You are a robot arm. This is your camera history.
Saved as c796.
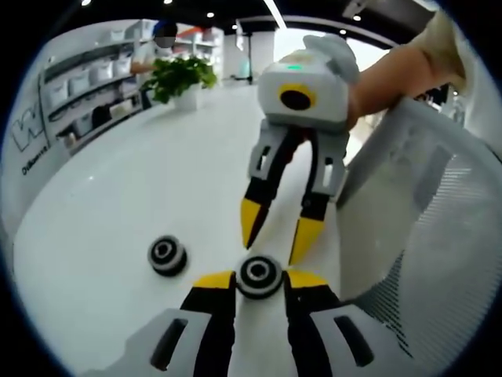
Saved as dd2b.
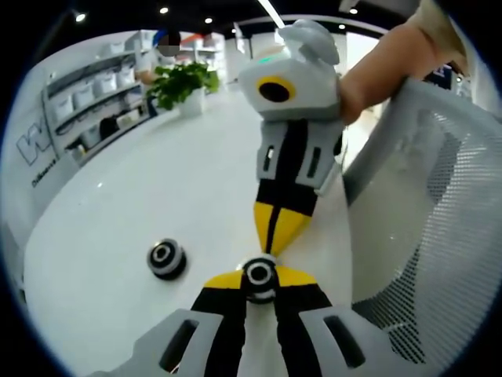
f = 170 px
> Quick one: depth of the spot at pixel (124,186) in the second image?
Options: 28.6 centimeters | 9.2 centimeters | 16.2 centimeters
28.6 centimeters
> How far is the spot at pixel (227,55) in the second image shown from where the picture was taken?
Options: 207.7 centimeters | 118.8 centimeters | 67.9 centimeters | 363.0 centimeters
363.0 centimeters
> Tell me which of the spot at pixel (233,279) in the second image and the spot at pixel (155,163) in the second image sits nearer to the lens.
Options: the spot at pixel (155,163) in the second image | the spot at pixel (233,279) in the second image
the spot at pixel (233,279) in the second image
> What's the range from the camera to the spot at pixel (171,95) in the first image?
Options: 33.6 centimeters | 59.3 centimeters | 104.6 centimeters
59.3 centimeters
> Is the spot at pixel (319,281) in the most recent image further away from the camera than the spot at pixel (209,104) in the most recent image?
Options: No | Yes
No
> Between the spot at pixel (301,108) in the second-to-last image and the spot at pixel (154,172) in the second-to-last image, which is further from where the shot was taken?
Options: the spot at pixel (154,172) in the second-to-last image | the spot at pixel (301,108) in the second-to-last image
the spot at pixel (154,172) in the second-to-last image
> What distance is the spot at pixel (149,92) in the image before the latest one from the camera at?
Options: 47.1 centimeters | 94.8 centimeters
94.8 centimeters
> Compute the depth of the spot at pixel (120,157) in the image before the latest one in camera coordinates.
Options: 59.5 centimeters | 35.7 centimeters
35.7 centimeters
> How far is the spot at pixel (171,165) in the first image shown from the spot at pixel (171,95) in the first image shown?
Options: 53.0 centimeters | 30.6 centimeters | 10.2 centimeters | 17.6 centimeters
53.0 centimeters
